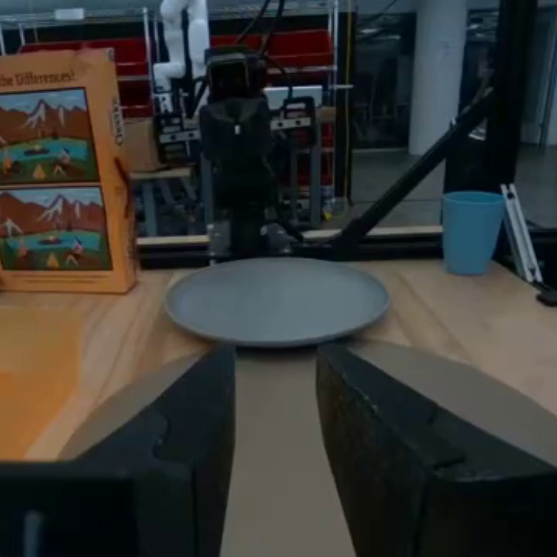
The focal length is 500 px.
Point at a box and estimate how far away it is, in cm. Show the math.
Position in the image: (37, 109)
Opposite edges: (28, 54), (64, 292)
Apparent span = sqrt((64 - 28)**2 + (292 - 54)**2) = 241 px
Real span ~ 29.5 cm
Distance from the camera = focal length * real span / apparent span = 500 * 29.5 / 241 = 61.2 cm
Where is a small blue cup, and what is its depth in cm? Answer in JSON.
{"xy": [471, 208], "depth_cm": 64.9}
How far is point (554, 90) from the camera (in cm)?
501.4
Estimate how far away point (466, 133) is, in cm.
70.2
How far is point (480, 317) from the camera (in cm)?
55.4
